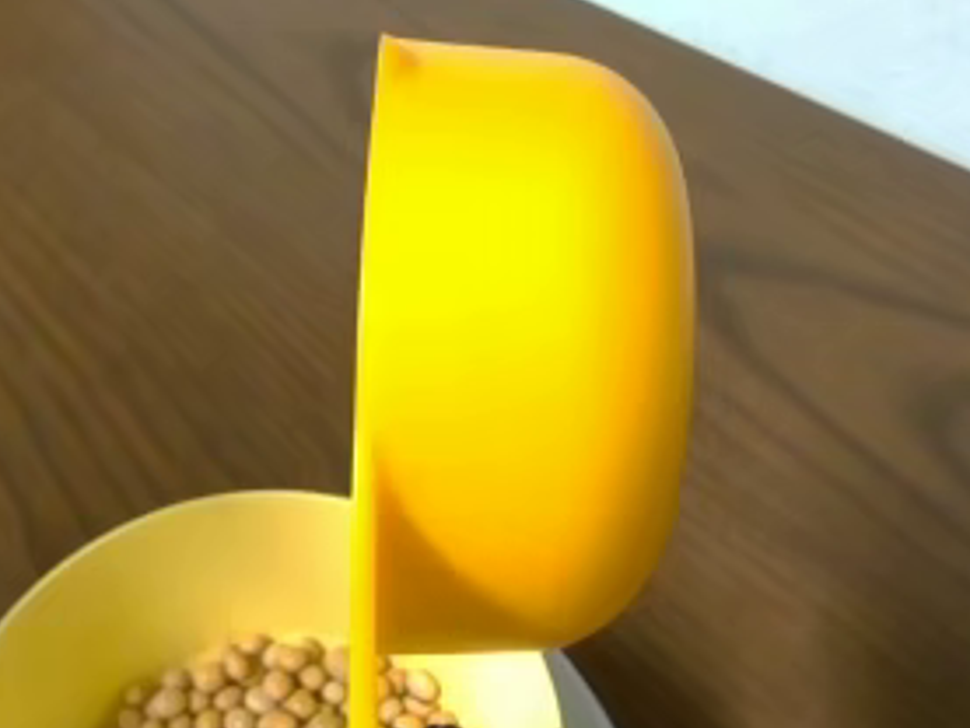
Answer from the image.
Of the two, the bright yellow scoop and the bowl at (x=215, y=572), which one is farther back?
=> The bowl
Any idea how wide the bright yellow scoop is, in mm? No need to be exact.
=> 31 millimetres
In the real world, how long is the bright yellow scoop, in mm? No need to be exact.
=> 58 millimetres
how far between the bowl at (x=215, y=572) and the bright yellow scoop at (x=527, y=250)
Give it in mm. No need to be exact.
=> 167 millimetres
